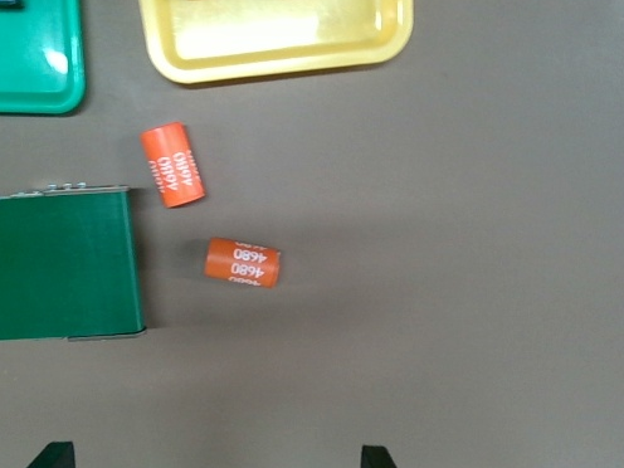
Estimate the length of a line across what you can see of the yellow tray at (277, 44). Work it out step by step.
True size: about 26.8 cm
Edges: (144, 30), (412, 30)
Size in the image = 412 - 144 = 268 px
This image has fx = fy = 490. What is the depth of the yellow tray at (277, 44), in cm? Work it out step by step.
Distance from the camera = focal length * true size / size in the image = 490 * 26.8 / 268 = 49.0 cm
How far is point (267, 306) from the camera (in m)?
0.591
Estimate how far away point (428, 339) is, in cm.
61.2
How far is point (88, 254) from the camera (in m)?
0.495
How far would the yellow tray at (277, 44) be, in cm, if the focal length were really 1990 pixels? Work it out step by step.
Distance from the camera = focal length * true size / size in the image = 1990 * 26.8 / 268 = 199.0 cm
